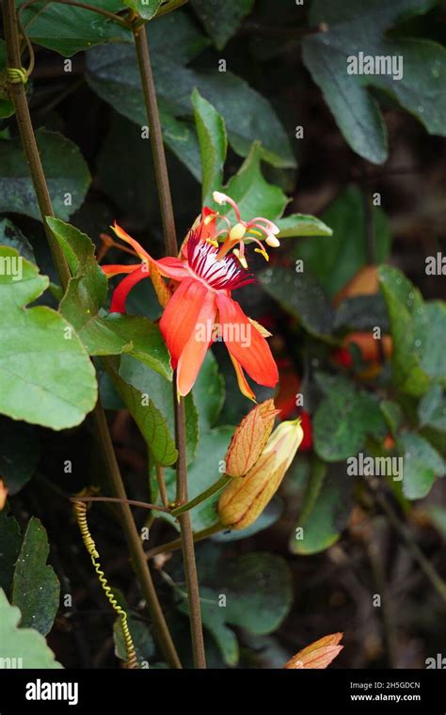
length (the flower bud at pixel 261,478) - 5.1 cm.
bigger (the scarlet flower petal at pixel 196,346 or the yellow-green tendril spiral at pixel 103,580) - The yellow-green tendril spiral.
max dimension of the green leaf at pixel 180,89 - 11.4 cm.
